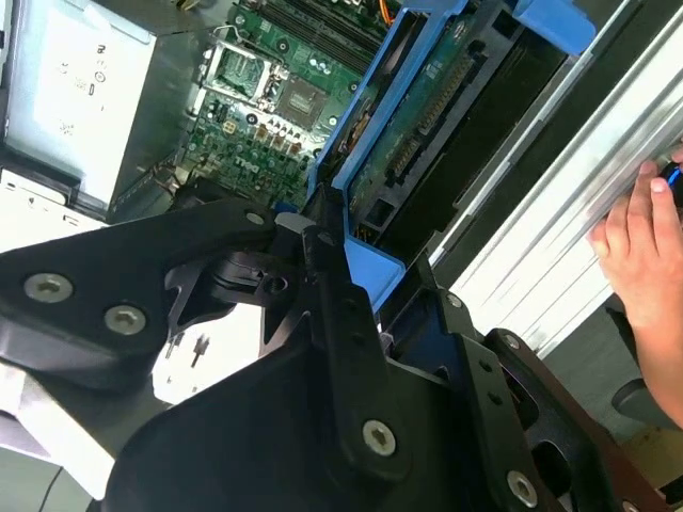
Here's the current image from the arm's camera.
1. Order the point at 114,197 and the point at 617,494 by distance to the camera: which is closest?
the point at 617,494
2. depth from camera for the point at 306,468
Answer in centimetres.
6.2 cm
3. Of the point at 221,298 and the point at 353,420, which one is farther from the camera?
the point at 221,298
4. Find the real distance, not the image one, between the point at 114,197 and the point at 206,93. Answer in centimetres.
14.9 cm
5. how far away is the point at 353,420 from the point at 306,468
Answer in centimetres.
1.0 cm
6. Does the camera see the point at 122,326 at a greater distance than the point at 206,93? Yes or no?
no
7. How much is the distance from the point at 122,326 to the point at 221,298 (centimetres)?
3.9 cm
